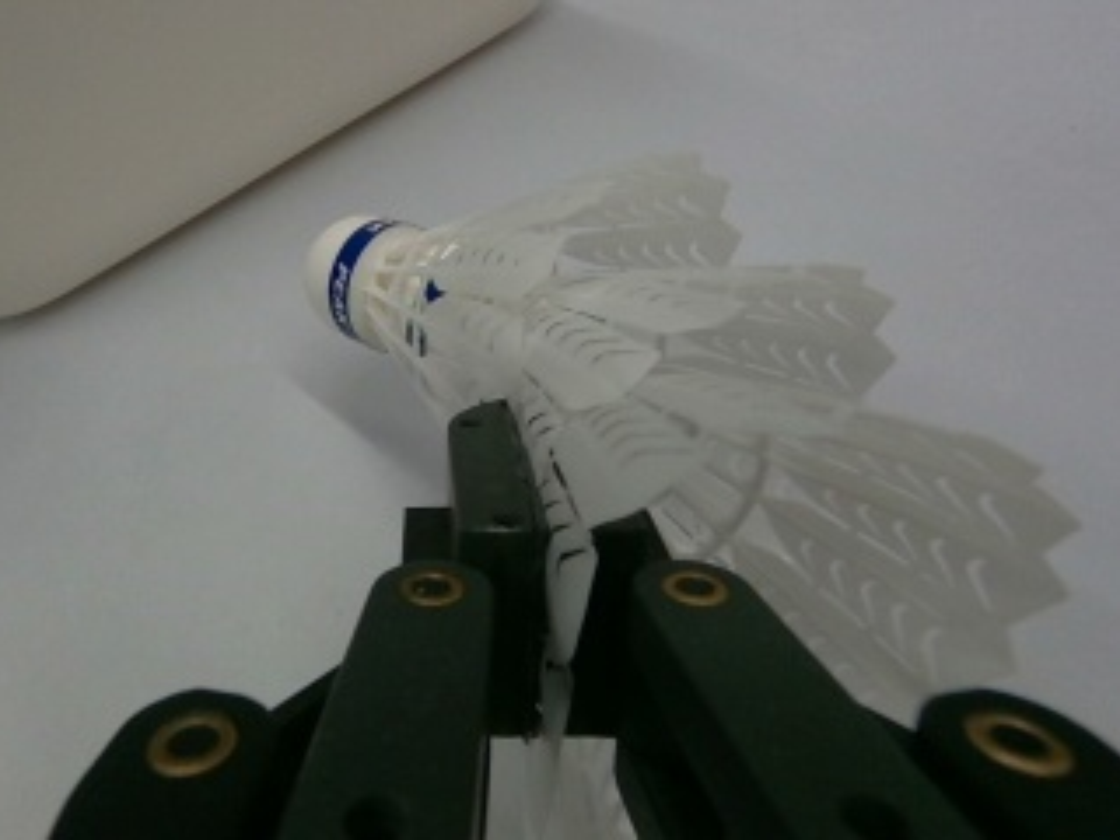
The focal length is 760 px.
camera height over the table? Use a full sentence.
The lens's height over the table is 133 mm.
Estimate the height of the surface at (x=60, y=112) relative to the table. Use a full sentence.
Relative to the table, the height of the surface at (x=60, y=112) is 49 mm.
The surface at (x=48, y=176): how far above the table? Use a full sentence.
Relative to the table, the height of the surface at (x=48, y=176) is 37 mm.
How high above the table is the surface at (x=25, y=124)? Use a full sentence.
Measured up from the table, the surface at (x=25, y=124) is at 50 mm.
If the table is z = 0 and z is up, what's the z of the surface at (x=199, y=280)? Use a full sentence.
Measured up from the table, the surface at (x=199, y=280) is at 0 mm.
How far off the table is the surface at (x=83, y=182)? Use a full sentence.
Relative to the table, the height of the surface at (x=83, y=182) is 32 mm.
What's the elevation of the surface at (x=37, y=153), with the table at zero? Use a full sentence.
Measured up from the table, the surface at (x=37, y=153) is at 43 mm.
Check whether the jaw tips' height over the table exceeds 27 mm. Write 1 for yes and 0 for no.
1
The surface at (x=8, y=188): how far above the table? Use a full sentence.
Relative to the table, the height of the surface at (x=8, y=188) is 39 mm.
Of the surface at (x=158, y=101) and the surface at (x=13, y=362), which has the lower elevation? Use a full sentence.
Of the surface at (x=158, y=101) and the surface at (x=13, y=362), the surface at (x=13, y=362) is lower.
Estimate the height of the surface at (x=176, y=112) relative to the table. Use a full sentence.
Measured up from the table, the surface at (x=176, y=112) is at 37 mm.
